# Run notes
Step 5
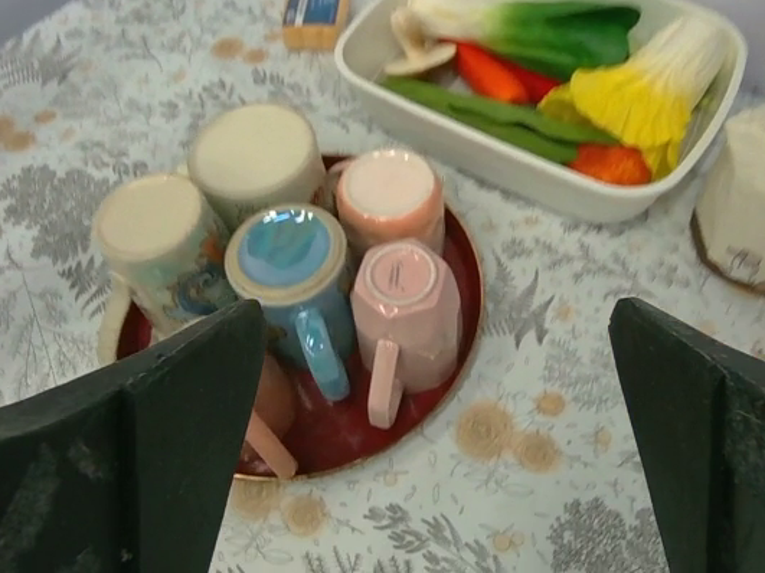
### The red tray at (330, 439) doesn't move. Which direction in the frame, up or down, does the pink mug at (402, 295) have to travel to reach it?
down

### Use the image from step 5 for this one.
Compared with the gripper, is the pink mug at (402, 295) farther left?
yes

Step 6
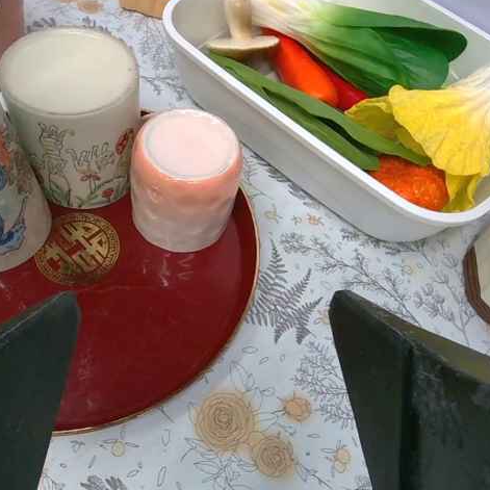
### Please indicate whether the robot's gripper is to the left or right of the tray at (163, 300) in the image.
right

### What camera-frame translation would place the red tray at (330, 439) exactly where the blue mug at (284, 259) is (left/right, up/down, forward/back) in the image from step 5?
24mm left; 136mm up; 41mm back

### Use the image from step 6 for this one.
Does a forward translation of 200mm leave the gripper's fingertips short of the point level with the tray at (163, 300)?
no

